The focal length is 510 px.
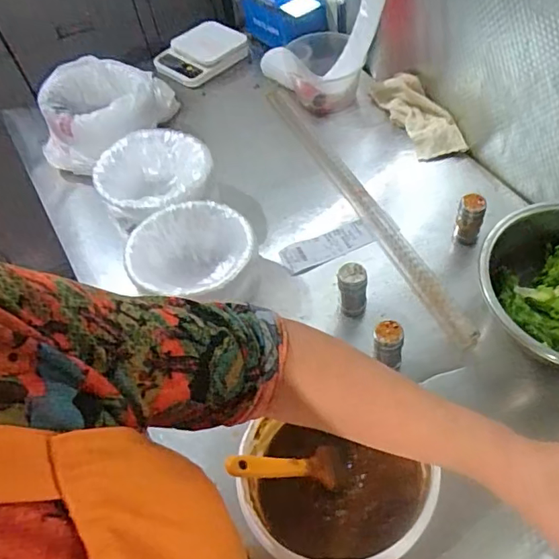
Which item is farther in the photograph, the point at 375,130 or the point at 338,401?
the point at 375,130

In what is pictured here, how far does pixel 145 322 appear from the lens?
0.314 meters

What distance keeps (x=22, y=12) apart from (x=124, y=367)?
1.443 m

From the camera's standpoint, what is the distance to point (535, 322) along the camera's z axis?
2.202ft

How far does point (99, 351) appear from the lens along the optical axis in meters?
0.279

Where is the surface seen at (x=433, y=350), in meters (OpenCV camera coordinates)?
(0.225, 0.103, 0.710)

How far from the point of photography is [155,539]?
268 millimetres

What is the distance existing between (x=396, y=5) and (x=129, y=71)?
0.541m

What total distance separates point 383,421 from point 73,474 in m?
0.208

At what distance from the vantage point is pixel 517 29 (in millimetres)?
743

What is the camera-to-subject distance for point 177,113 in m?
1.138

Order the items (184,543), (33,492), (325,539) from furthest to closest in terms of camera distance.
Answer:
(325,539) → (184,543) → (33,492)

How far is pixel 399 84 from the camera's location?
3.354 ft

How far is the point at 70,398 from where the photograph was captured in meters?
0.252

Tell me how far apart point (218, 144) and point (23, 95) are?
729 mm

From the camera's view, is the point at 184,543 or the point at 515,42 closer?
the point at 184,543

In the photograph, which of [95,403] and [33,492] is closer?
[33,492]

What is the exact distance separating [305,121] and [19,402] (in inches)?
37.18

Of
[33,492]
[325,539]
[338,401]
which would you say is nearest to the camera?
[33,492]

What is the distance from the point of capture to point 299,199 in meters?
0.952

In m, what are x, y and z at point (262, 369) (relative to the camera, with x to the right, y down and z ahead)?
(-0.010, 0.067, 0.379)

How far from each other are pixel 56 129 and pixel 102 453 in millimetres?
886

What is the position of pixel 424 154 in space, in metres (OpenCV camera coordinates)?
(0.281, -0.239, 0.944)
